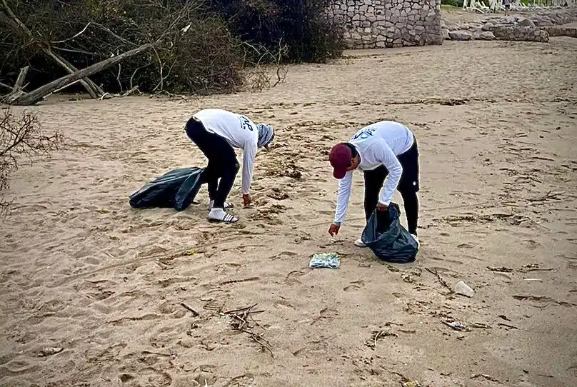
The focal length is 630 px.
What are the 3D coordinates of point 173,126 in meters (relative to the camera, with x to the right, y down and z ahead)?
(-1.79, -1.05, 9.81)

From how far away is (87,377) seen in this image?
3.48 meters

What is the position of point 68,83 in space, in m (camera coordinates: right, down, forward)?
(-4.24, -2.12, 12.19)

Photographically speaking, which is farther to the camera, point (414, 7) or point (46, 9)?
point (414, 7)

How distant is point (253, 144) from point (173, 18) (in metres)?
9.01

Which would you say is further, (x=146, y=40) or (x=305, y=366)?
(x=146, y=40)

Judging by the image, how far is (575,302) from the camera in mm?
4285

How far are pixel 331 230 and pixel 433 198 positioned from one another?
211 centimetres

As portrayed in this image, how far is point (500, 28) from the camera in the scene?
90.1ft

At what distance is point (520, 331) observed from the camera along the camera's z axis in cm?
388

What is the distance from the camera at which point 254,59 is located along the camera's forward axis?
18.8 meters

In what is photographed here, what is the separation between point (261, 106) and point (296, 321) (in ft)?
26.3

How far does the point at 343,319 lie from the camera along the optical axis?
13.0ft

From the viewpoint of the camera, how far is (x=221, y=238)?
5.36 metres

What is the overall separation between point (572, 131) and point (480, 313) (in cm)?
639

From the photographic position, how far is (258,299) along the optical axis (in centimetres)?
424

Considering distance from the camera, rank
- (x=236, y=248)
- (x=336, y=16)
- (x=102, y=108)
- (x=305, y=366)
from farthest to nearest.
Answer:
(x=336, y=16), (x=102, y=108), (x=236, y=248), (x=305, y=366)

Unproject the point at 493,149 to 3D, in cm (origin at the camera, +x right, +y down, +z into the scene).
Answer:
(273, -59, 843)

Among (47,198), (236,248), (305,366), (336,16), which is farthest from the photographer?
(336,16)

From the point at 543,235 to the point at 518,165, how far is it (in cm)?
241

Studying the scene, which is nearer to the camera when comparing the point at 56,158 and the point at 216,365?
the point at 216,365

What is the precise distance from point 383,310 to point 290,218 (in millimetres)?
1983

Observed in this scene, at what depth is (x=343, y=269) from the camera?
4.68 meters
